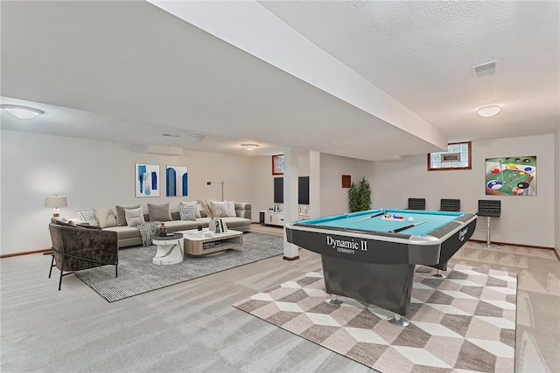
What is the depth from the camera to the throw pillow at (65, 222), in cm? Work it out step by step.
Opposite edges: (50, 221), (77, 225)
Real span across the view ≈ 41.0 cm
Span in pixels = √((77 − 50)² + (225 − 221)²) = 27 px
Focal length ≈ 270 px
Distance = focal length × real span ÷ span in pixels = 270 × 41.0 ÷ 27 = 410.0 cm
